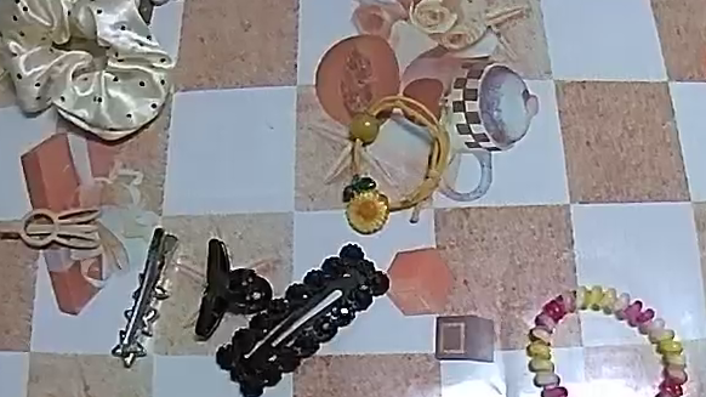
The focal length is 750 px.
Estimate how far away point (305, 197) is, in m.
0.350
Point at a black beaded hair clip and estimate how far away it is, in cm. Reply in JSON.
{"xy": [345, 284], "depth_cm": 33.2}
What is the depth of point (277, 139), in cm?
36.1
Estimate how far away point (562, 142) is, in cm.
35.4
